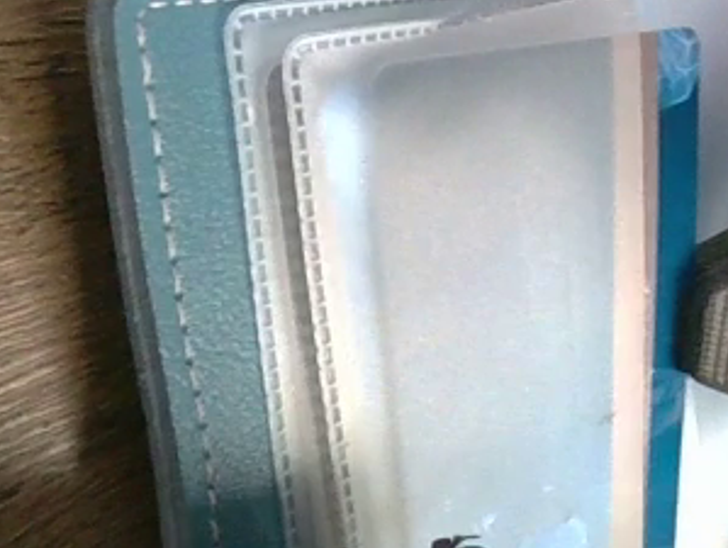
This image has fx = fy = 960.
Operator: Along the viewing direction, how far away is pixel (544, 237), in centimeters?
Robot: It's about 11.9 centimeters away.
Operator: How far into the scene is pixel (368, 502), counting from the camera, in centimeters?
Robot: Close to 10.1 centimeters.
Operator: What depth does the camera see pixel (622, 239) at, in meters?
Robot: Roughly 0.131 meters from the viewpoint.
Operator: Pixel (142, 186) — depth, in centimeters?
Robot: Close to 7.9 centimeters.
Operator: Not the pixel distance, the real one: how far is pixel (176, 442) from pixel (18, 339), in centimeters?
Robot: I'd say 1.6 centimeters.
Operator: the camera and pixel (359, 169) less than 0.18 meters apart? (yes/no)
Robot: Yes
